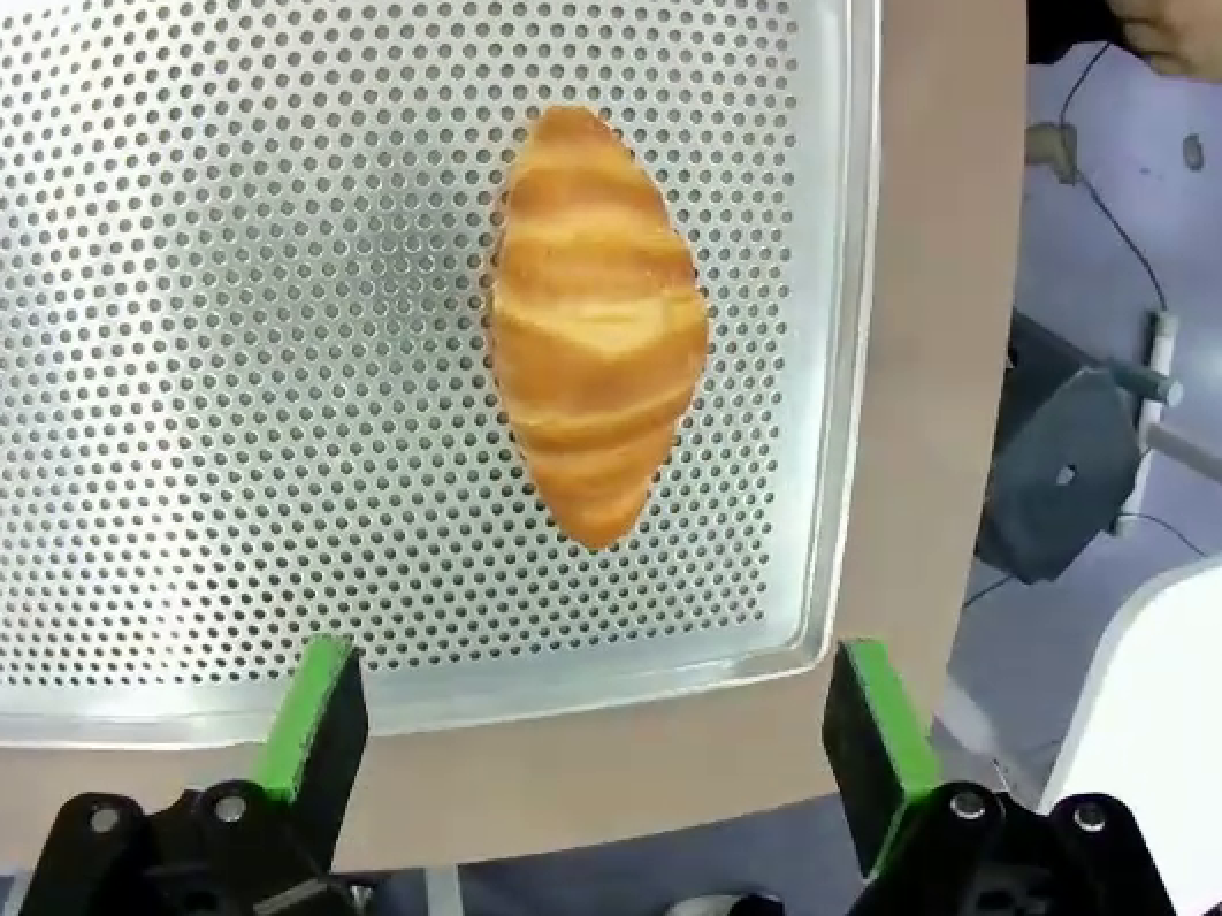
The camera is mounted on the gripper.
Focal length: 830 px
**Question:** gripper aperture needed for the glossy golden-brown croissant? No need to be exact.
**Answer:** 67 millimetres

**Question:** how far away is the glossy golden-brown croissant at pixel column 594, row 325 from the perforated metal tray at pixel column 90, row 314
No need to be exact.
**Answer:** 174 millimetres

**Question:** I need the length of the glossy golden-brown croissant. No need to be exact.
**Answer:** 142 millimetres

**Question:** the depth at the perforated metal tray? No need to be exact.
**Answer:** 249 millimetres

